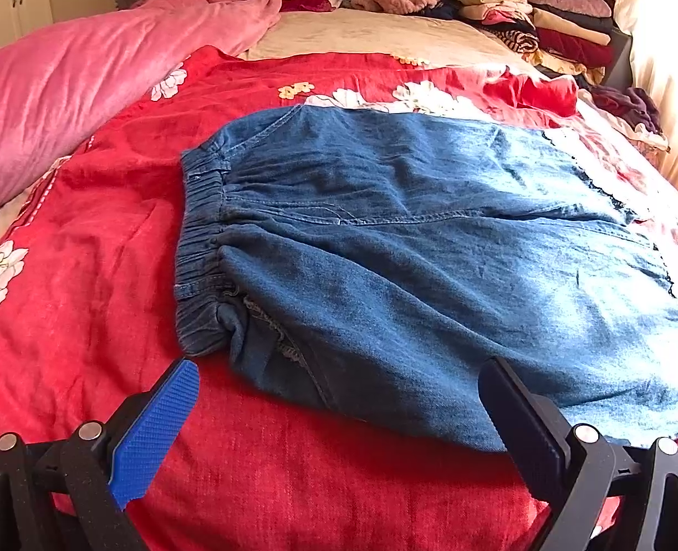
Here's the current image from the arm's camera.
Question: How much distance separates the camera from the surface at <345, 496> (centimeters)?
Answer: Approximately 14.9 centimeters

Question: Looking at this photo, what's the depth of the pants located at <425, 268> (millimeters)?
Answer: Approximately 211 millimeters

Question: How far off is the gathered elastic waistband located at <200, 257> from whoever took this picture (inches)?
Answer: Approximately 8.1 inches

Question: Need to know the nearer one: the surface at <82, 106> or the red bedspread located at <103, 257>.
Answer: The red bedspread located at <103, 257>

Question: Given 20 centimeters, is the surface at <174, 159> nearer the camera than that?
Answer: No

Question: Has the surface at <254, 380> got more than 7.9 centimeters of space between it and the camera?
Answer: Yes

